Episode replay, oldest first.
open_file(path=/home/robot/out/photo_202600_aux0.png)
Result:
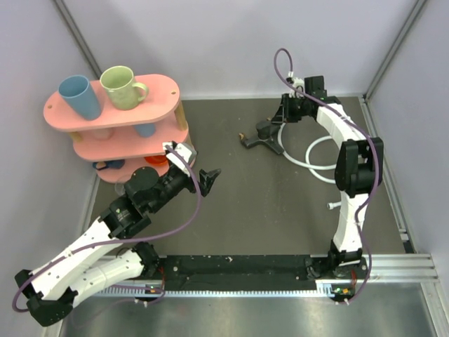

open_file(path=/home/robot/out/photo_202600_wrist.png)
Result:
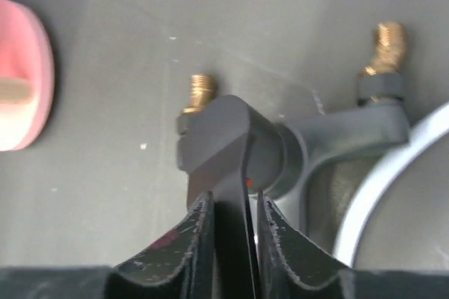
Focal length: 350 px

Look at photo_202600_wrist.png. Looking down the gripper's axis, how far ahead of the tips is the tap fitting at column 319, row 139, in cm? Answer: 5.2 centimeters
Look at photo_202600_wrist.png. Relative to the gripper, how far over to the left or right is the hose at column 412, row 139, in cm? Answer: 10.5 centimeters to the right
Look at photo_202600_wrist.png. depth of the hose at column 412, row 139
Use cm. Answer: 21.2 centimeters
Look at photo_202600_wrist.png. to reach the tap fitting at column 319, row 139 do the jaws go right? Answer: yes
